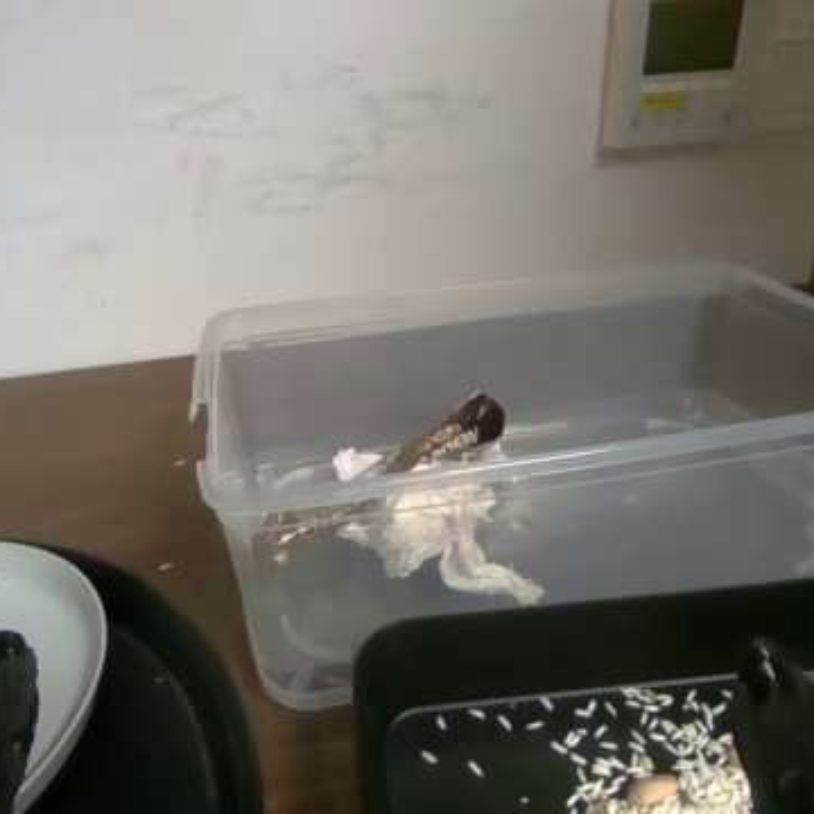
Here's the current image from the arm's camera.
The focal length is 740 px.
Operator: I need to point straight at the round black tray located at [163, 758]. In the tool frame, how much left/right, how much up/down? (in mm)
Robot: 84 millimetres left; 168 millimetres down
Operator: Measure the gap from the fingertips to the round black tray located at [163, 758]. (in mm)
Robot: 226 millimetres
